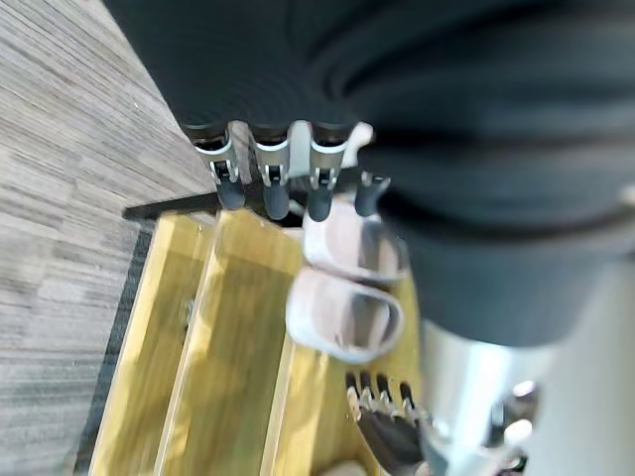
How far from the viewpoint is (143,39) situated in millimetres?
62

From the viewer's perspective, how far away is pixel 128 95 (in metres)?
0.564

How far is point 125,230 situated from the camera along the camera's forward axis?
568 mm

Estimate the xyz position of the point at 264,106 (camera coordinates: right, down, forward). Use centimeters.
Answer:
(-1.7, -4.0, 8.2)

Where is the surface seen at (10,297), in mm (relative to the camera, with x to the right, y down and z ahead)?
(-466, 58, 446)

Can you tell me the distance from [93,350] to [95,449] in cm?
15.7

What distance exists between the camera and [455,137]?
62mm

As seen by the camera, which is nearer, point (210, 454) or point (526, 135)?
point (526, 135)

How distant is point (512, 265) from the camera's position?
0.084 metres

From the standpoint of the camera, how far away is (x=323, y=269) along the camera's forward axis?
34.1cm

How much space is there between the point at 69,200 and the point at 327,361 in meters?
0.489

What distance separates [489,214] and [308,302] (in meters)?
0.249

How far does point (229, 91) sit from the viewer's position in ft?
0.251

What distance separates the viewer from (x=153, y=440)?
527 mm

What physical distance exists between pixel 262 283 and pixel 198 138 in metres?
0.405

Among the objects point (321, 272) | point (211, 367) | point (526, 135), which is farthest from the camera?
point (211, 367)

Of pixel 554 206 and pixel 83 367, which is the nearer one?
pixel 554 206

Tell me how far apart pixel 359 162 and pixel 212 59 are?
4.3 cm

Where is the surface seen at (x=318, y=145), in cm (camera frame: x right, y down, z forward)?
(-0.3, -4.3, 11.8)

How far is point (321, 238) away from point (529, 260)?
0.253 metres

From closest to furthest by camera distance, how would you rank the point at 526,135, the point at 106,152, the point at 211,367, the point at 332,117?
1. the point at 526,135
2. the point at 332,117
3. the point at 211,367
4. the point at 106,152

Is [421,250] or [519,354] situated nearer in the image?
[421,250]

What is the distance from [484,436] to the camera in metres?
0.148
